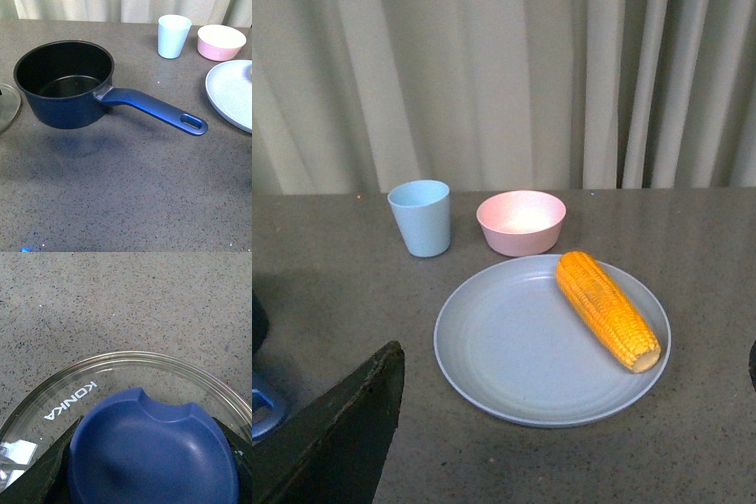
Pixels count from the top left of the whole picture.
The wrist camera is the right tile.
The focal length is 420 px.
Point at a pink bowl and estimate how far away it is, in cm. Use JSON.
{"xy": [522, 219], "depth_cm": 61.1}
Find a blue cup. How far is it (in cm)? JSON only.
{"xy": [420, 218], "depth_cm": 51.2}
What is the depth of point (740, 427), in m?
0.339
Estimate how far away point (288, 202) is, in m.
0.704
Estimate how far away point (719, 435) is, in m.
0.333
